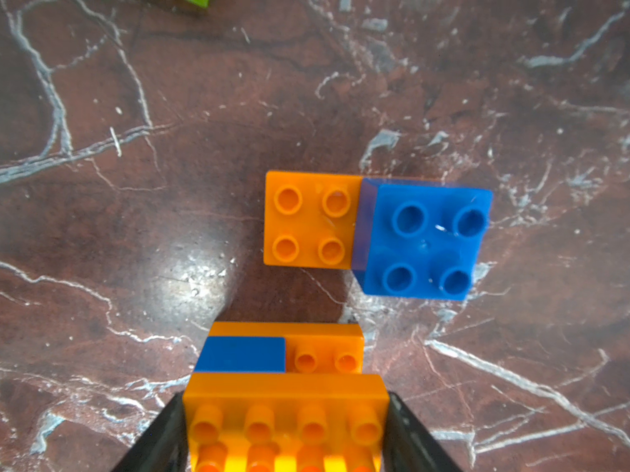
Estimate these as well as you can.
how far left-right is the blue square brick @ (x=422, y=223) relative to the hand
Roughly is fine. Use a full sentence.

The left-right offset of the blue square brick @ (x=422, y=223) with respect to the end effector is 4 centimeters right.

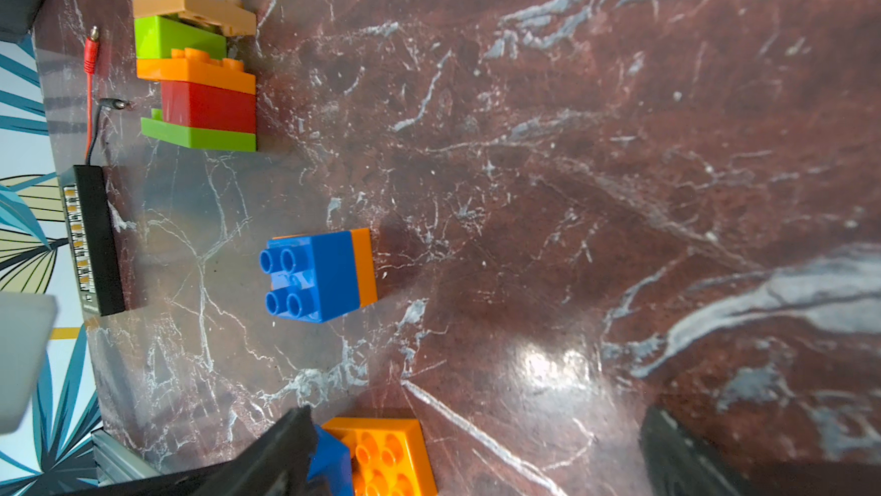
how far left-right is the orange oblong brick @ (x=189, y=66) relative to the hand
Roughly is fine. Use a full sentence.

The left-right offset of the orange oblong brick @ (x=189, y=66) with respect to the end effector is 14 centimeters left.

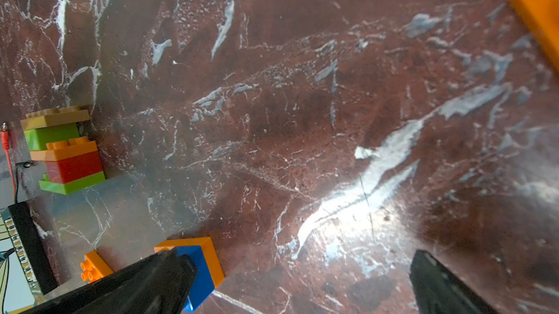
how far left-right is the orange oblong brick @ (x=60, y=151) relative to the hand
Roughly is fine. Use a full sentence.

The left-right offset of the orange oblong brick @ (x=60, y=151) with respect to the end effector is 21 centimeters left.

